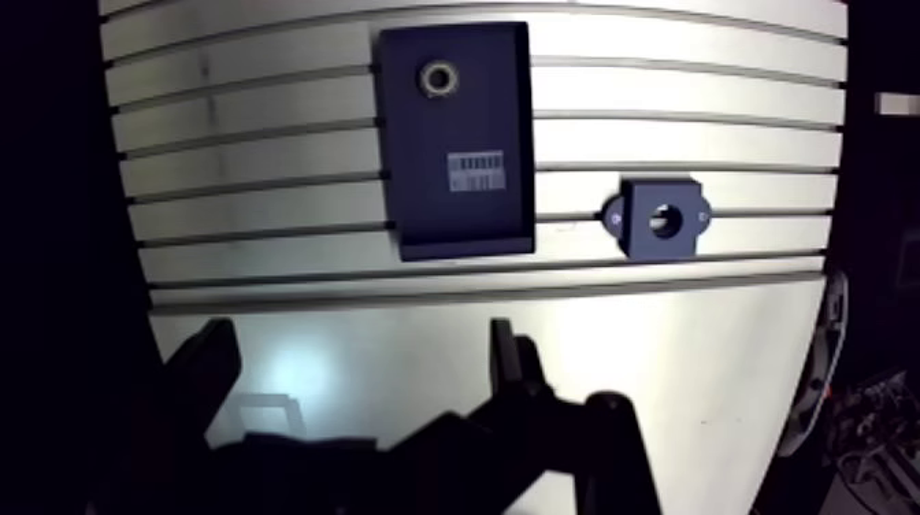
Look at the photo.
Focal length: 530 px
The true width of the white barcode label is 35 millimeters.
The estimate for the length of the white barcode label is 51 millimeters.
